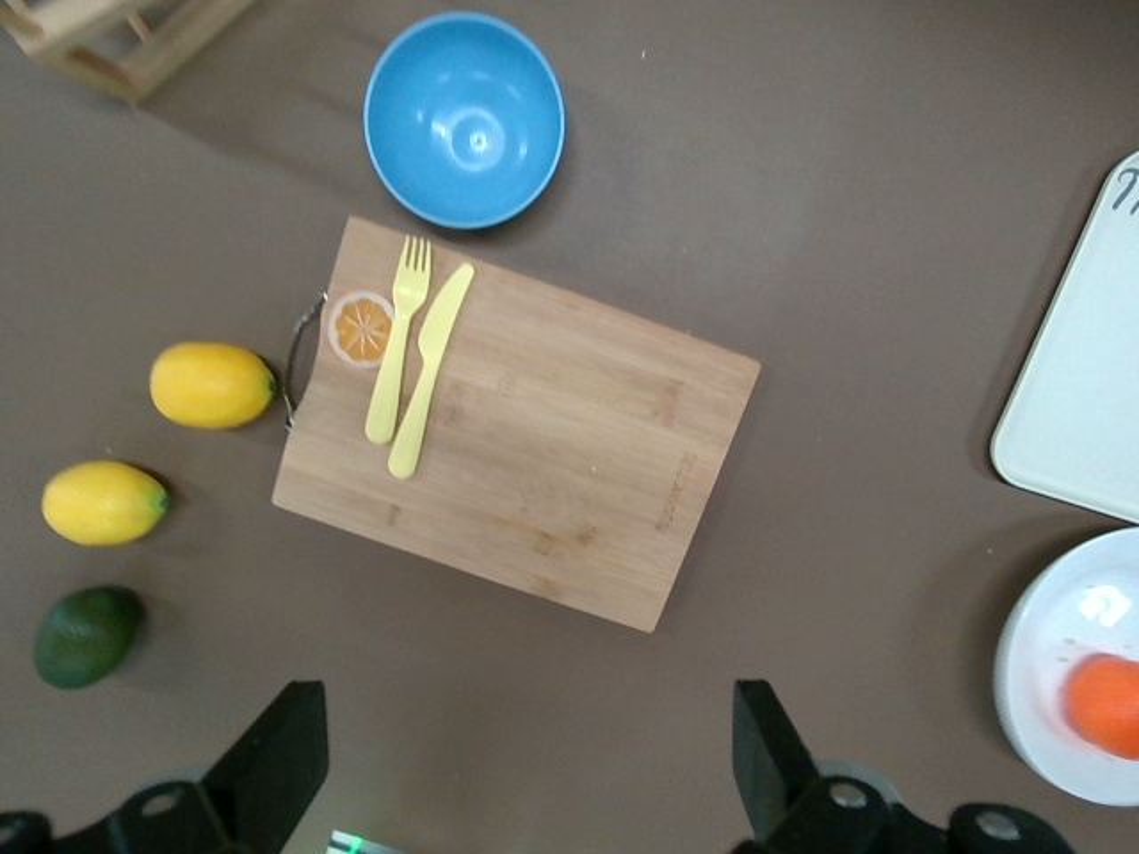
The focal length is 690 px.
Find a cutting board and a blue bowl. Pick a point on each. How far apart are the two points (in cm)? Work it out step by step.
Cutting board: at (582, 422), depth ≈ 53.4 cm
Blue bowl: at (465, 111), depth ≈ 49.1 cm
Offset across the image ≈ 23.8 cm
Depth offset = 53.4 - 49.1 = 4.3 cm
Distance = √(offset across the image² + depth offset²) = √(23.8² + 4.3²) = 24.2 cm
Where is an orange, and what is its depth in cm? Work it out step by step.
Pixel: (1100, 689)
Edge pixels: (1100, 655), (1100, 746)
Apparent size = 746 - 655 = 91 px
Real size ≈ 7.1 cm
Distance from the camera = focal length · real size / apparent size = 690 · 7.1 / 91 = 53.8 cm
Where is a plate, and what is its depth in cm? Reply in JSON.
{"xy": [1077, 612], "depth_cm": 56.9}
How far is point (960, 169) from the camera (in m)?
0.506
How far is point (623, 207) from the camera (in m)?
0.517
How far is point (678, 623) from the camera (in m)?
0.580
